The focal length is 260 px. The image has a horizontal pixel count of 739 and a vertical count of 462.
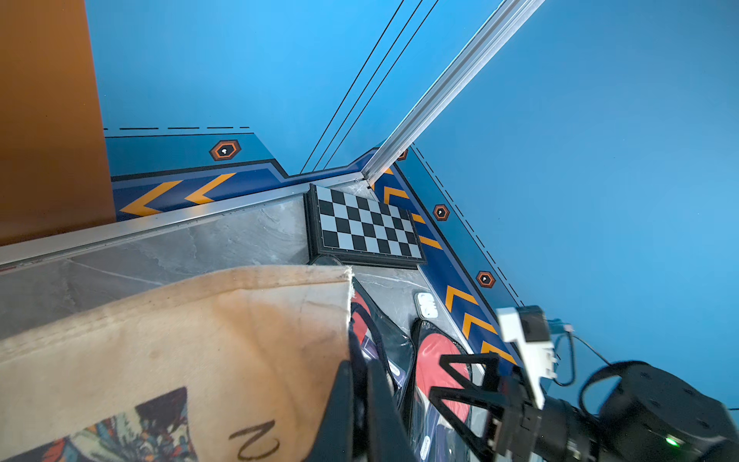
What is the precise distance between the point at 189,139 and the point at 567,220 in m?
0.706

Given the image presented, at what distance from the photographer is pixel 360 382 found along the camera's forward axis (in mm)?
83

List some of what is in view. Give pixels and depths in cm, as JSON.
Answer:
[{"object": "black-and-grey chequered board", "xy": [364, 223], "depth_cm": 61.2}]

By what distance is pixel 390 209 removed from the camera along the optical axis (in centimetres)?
70.4

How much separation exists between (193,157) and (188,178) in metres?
0.045

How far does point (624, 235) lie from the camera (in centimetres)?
50.2

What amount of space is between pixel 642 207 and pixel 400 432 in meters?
0.665

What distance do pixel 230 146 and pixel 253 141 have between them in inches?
1.46

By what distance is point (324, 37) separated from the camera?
1.072 ft

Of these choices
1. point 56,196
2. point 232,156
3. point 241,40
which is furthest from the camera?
point 232,156

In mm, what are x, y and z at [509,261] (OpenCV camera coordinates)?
(366, 79, 638)

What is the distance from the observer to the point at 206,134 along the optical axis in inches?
13.91

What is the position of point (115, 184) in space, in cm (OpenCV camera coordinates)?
(-32.2, -5.2, 33.8)

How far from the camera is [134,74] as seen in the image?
24.3 cm

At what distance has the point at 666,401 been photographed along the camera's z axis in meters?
0.220

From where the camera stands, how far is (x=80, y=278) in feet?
1.051

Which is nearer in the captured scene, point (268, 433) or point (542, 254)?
point (268, 433)

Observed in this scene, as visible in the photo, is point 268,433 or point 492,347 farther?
point 492,347
